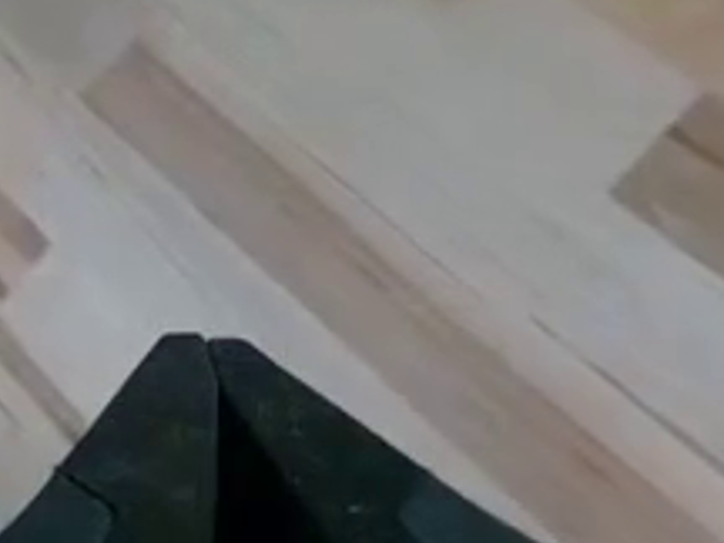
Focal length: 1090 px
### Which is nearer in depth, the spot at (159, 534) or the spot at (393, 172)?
the spot at (159, 534)

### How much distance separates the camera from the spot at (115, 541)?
~6.4 cm

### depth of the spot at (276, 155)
~37.1 cm

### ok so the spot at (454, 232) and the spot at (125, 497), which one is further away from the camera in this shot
the spot at (454, 232)

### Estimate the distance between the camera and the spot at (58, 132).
~38.5 cm

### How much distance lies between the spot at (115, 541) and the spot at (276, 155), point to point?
~31.3 cm

